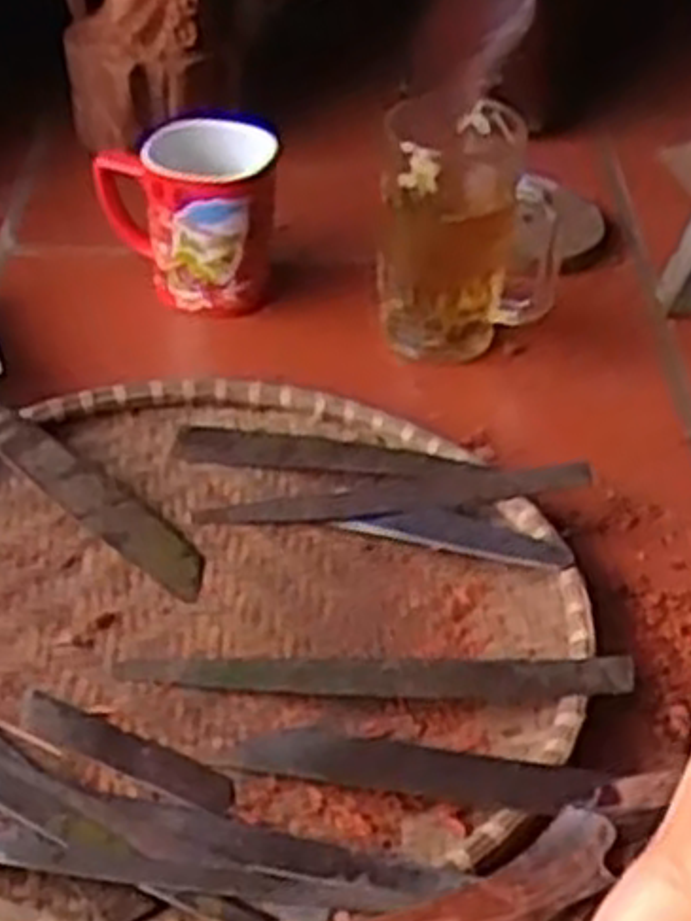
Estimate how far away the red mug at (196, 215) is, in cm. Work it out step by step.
Opposite edges: (185, 117), (186, 313)
Real size ≈ 11.6 cm
Size in pixels = sqrt((186 - 185)^2 + (313 - 117)^2) = 196 px
Focal length ≈ 1360 px
Depth = focal length * real size / size in pixels = 1360 * 11.6 / 196 = 80.5 cm
